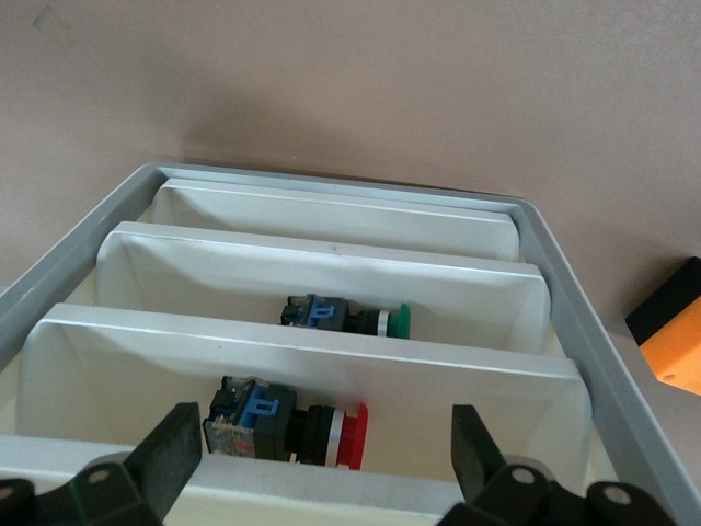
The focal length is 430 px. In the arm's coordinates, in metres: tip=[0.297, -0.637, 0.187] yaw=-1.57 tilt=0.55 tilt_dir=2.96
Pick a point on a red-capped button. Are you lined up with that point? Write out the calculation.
Red-capped button: pixel (291, 419)
Where the gripper would land: (327, 428)
Offset right in the image: about -0.023 m
Offset up in the image: about -0.036 m (measured parallel to the ground, though from here the point appears above the landing spot)
Image right, in the arm's axes = (cos(yaw), sin(yaw)) = (cos(-1.57), sin(-1.57)) = (0.001, -1.000)
Image up, in the arm's axes = (-sin(yaw), cos(yaw)) = (1.000, 0.001)
Move = offset right * image right + offset up * image up = -0.023 * (0.001, -1.000) + (-0.036) * (1.000, 0.001) = (-0.036, 0.023) m
Target = tip + move = (0.297, -0.637) + (-0.036, 0.023) = (0.261, -0.614) m
Length of the move = sqrt((-0.036)^2 + 0.023^2) = 0.043 m
Lined up (within 0.02 m)? 0.043 >= 0.02, so no
